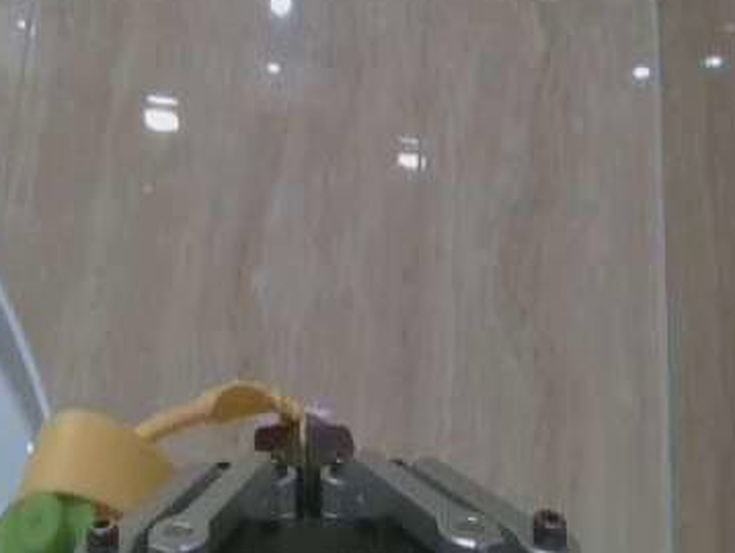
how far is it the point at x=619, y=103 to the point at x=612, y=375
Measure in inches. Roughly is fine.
My estimate is 6 in.
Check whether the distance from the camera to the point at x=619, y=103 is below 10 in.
No
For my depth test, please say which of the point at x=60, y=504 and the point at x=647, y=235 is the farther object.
The point at x=647, y=235 is more distant.
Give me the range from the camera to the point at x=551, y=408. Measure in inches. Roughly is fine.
About 20 in from the camera.
